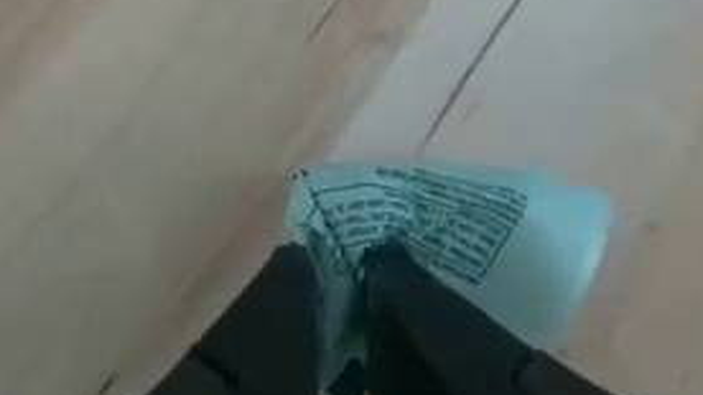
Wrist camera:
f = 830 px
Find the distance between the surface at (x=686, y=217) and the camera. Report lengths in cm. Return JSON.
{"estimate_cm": 12.2}
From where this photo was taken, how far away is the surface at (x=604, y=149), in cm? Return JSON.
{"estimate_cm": 12.5}
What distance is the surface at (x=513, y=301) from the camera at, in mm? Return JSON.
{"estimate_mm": 113}
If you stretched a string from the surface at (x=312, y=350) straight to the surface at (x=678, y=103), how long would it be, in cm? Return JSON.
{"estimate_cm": 7.8}
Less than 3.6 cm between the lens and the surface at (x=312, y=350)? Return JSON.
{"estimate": false}
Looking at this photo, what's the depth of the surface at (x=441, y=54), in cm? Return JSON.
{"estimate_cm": 12.8}
